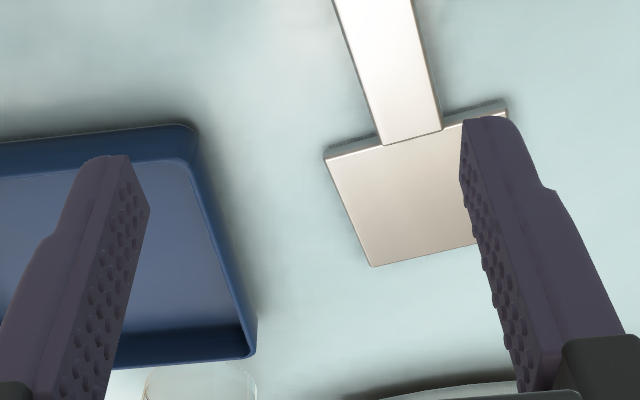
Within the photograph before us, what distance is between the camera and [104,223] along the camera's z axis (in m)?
0.11

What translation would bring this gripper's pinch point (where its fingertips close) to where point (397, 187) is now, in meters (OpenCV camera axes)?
(0.035, 0.002, 0.109)

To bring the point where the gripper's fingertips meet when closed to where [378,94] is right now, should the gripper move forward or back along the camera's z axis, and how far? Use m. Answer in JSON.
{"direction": "forward", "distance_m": 0.073}

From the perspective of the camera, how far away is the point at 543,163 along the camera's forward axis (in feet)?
0.79

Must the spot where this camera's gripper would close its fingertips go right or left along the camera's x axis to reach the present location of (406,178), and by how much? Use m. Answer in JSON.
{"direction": "right", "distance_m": 0.038}

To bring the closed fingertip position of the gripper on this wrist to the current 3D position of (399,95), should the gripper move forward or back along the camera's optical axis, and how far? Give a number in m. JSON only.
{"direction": "forward", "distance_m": 0.074}

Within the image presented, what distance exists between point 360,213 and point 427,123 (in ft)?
0.17

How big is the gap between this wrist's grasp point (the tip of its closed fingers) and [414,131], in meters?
0.09

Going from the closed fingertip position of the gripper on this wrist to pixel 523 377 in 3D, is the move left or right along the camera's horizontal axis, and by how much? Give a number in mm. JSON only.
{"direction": "right", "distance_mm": 35}

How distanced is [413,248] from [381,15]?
0.11 m

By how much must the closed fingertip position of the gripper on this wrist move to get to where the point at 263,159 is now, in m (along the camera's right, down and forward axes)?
(-0.017, -0.008, 0.105)

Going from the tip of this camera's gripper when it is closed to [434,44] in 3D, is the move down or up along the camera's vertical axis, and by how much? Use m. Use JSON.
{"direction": "up", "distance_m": 0.045}

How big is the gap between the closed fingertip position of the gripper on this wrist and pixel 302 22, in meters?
0.08

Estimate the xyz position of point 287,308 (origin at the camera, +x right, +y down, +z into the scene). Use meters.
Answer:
(-0.016, 0.054, 0.303)

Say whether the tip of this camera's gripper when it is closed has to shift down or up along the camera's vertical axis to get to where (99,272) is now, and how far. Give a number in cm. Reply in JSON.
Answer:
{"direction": "down", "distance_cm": 2.0}

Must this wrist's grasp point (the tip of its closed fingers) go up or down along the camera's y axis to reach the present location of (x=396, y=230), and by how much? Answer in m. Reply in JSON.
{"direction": "down", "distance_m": 0.020}

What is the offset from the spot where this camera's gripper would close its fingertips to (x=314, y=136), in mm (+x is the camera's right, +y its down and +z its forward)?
(3, -17, 97)

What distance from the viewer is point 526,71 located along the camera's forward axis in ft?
0.69

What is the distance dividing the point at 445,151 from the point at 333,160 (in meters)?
0.04

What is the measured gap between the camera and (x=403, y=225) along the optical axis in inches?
10.00
